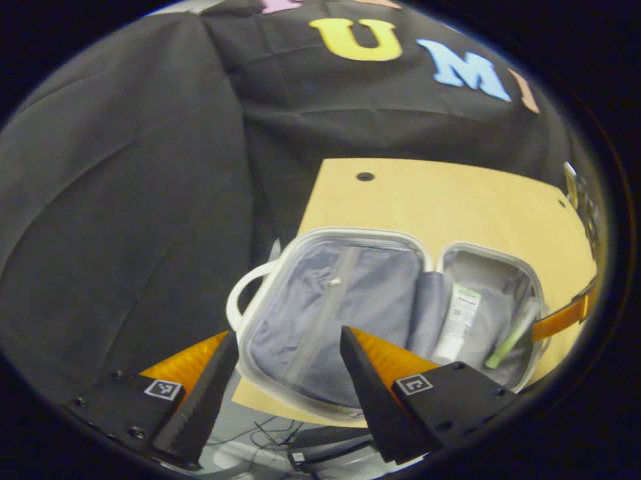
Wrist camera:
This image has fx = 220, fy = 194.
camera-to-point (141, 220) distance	45.7 cm
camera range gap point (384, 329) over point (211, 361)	16.2 cm
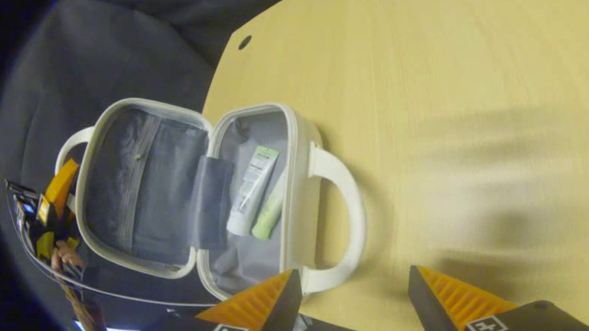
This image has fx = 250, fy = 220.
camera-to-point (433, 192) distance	19.8 cm
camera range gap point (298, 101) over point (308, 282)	13.8 cm
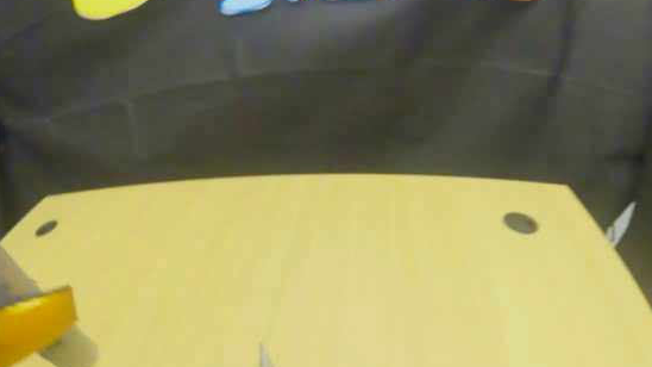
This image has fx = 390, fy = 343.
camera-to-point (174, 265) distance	44.2 cm
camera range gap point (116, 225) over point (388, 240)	9.9 cm
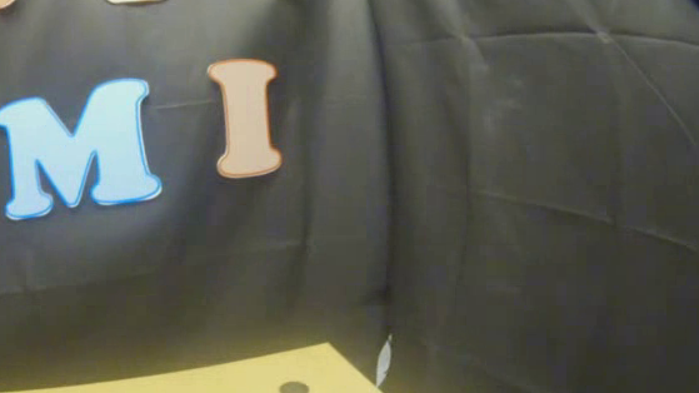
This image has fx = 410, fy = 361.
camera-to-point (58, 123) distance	64.5 cm
